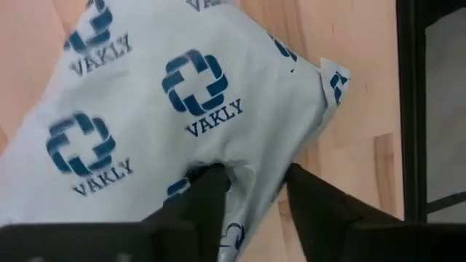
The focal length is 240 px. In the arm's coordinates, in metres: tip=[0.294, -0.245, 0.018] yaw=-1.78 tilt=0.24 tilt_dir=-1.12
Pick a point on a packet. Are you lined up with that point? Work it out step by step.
Packet: pixel (182, 109)
Where the gripper would land: (256, 174)
Offset right in the picture ≈ -0.032 m
Offset up in the picture ≈ 0.032 m
Picture right, in the arm's axes = (cos(yaw), sin(yaw)) = (cos(-1.78), sin(-1.78)) = (-0.208, -0.978)
Picture up, in the arm's axes = (-sin(yaw), cos(yaw)) = (0.978, -0.208)
Move = offset right × picture right + offset up × picture up = -0.032 × (-0.208, -0.978) + 0.032 × (0.978, -0.208) = (0.038, 0.025) m
New position = tip + move = (0.294, -0.245) + (0.038, 0.025) = (0.332, -0.220) m
Length of the move = √(0.038² + 0.025²) = 0.045 m
Lined up (within 0.02 m)? 0.045 ≥ 0.02, so no
